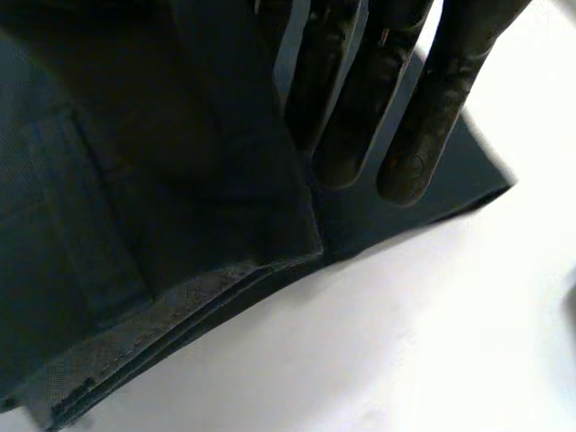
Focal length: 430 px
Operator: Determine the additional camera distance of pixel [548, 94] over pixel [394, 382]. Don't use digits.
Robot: twenty-one centimetres
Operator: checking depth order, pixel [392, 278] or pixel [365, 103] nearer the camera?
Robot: pixel [365, 103]
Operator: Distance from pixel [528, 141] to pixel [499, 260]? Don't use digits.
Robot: fourteen centimetres
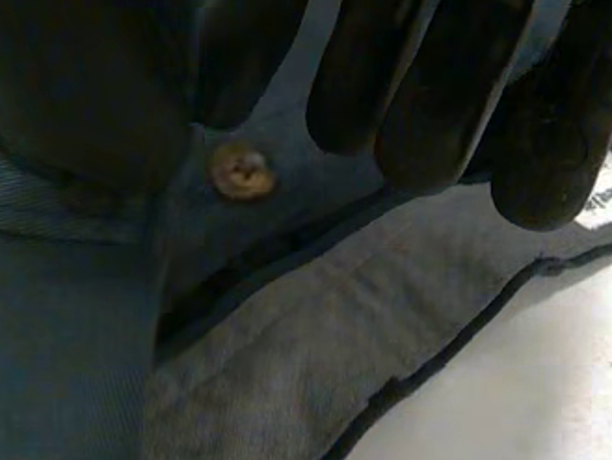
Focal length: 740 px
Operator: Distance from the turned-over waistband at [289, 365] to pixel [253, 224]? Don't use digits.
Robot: five centimetres
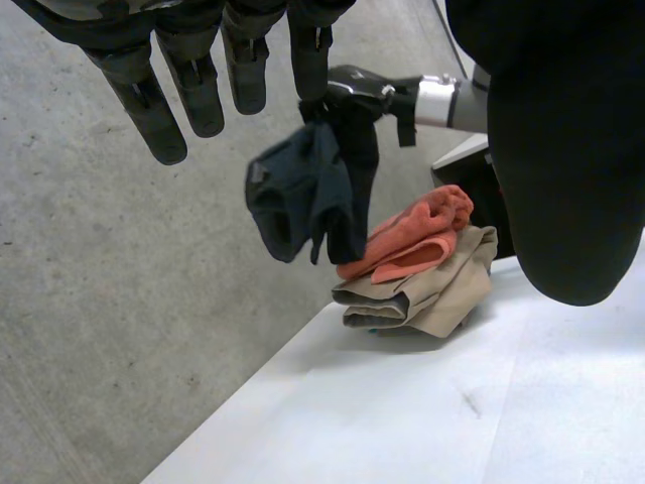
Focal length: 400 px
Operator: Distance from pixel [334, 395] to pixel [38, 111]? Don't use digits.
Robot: sixty-eight centimetres
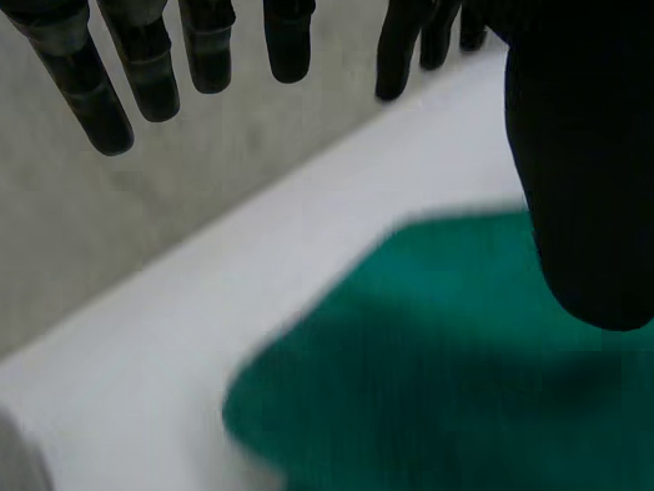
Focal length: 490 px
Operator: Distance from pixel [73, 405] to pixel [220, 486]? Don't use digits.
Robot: twenty centimetres
